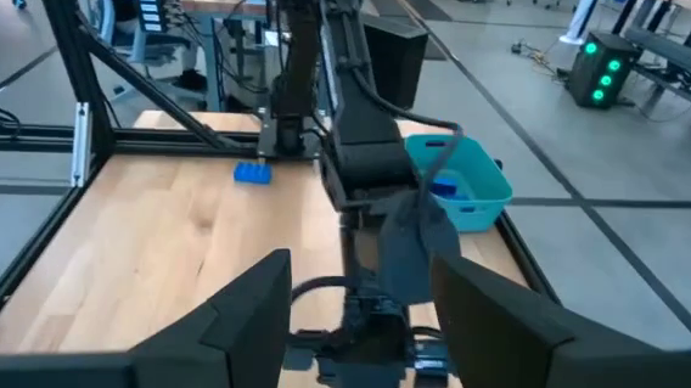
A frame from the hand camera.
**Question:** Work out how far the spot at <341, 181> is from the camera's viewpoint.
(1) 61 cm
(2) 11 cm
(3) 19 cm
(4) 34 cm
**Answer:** (4) 34 cm

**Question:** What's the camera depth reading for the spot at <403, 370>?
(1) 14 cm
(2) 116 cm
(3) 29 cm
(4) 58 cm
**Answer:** (3) 29 cm

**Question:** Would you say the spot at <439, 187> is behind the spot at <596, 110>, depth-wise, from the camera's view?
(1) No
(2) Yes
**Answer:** (1) No

